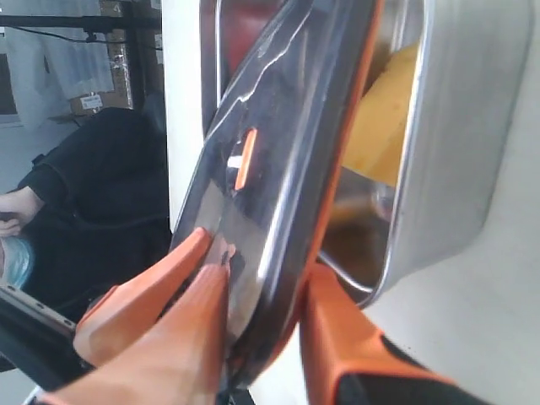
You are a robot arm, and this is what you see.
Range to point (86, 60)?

210 cm

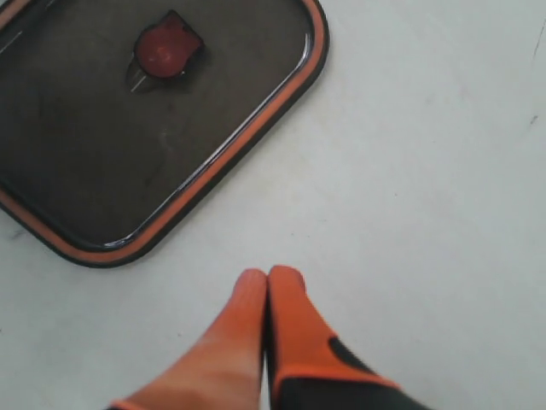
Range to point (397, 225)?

30 cm

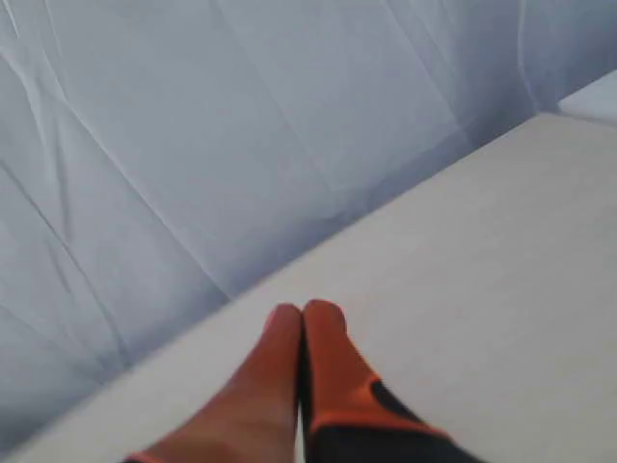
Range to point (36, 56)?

58 cm

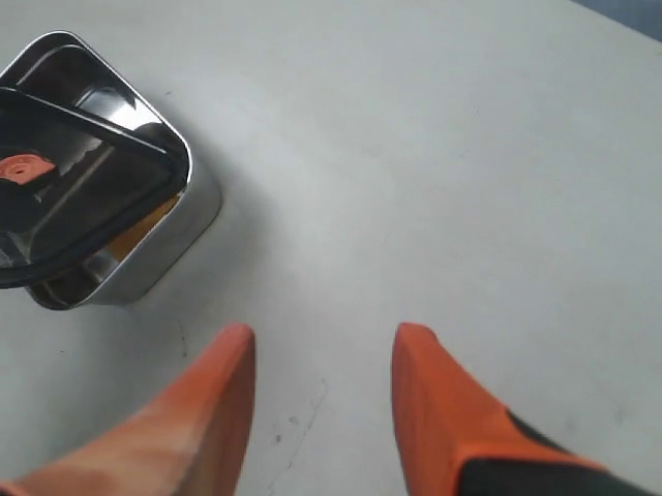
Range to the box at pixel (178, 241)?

38 cm

